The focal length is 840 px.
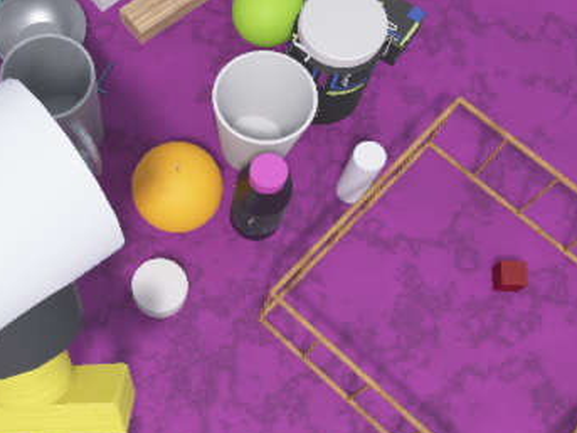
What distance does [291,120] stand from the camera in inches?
30.77

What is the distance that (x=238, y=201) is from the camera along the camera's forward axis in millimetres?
716

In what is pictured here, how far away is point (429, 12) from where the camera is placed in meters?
0.881

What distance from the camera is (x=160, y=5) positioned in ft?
2.689

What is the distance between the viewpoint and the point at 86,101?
686 mm

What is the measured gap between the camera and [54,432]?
46.5cm

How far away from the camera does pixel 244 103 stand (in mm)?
791

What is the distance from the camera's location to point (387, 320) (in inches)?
30.13

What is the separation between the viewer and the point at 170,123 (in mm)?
802
